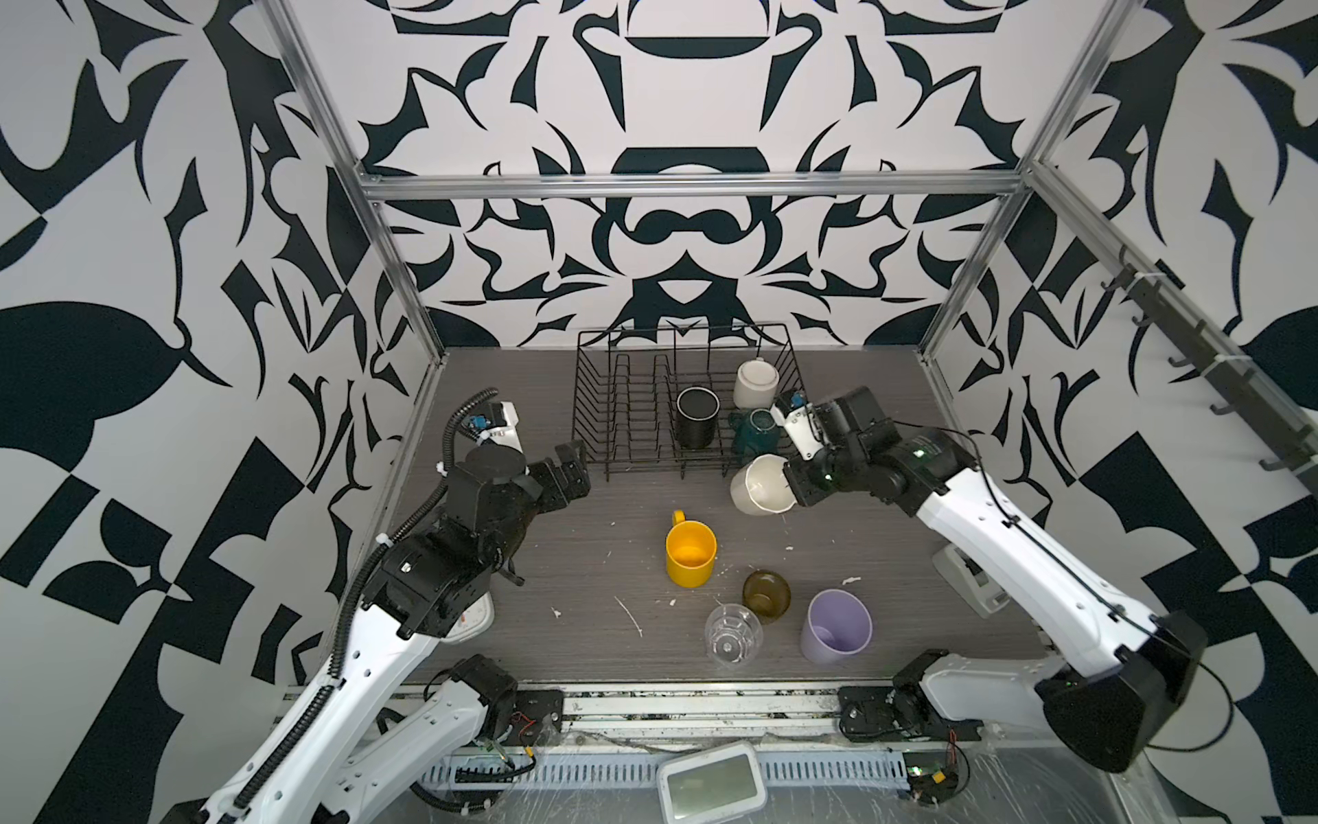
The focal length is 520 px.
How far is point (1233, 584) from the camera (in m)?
0.612
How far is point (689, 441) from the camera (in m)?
1.021
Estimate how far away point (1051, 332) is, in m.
0.897
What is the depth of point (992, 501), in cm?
48.2
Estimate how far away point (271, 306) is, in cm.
75.9
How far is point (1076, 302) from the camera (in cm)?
84.4
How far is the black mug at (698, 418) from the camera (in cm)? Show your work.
Opposite edges: (698, 388), (698, 449)
Real span: about 12.1 cm
Span in pixels = 449 - 388 = 61 px
Distance = focal length * real span / span in pixels = 520 * 12.1 / 61 = 103.1 cm
